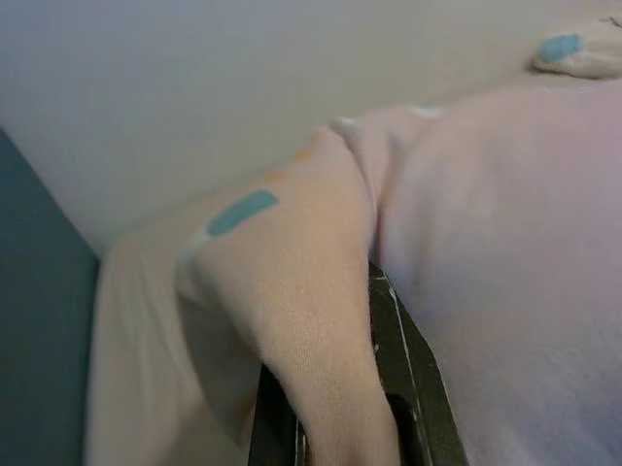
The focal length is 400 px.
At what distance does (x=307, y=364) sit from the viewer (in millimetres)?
61

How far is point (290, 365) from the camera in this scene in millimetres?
61

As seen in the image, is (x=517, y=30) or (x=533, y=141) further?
(x=517, y=30)

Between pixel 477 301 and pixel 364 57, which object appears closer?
pixel 477 301

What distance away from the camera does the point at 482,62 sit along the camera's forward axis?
977 millimetres

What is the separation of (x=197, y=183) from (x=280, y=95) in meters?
0.258

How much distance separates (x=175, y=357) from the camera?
0.540 metres

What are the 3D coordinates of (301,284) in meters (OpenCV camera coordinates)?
(-0.002, 0.009, 0.069)

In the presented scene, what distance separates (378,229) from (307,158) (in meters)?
0.032

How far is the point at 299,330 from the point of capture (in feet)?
0.207

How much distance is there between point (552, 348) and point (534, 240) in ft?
0.083

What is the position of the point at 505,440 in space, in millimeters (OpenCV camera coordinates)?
(33, 36, 67)

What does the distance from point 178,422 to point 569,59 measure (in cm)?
112.8

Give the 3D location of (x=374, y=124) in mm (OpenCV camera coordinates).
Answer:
(20, -34, 126)

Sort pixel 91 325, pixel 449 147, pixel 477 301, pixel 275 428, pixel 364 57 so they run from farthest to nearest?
pixel 364 57
pixel 91 325
pixel 449 147
pixel 477 301
pixel 275 428

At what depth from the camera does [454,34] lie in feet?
2.965

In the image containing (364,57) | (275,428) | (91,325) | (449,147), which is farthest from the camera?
(364,57)

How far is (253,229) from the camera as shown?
84 millimetres

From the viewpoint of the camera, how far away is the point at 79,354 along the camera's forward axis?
0.559 metres

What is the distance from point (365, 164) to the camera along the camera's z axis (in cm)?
11.3

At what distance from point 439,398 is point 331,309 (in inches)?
0.87

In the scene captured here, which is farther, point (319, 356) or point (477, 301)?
point (477, 301)

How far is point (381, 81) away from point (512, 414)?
914 millimetres
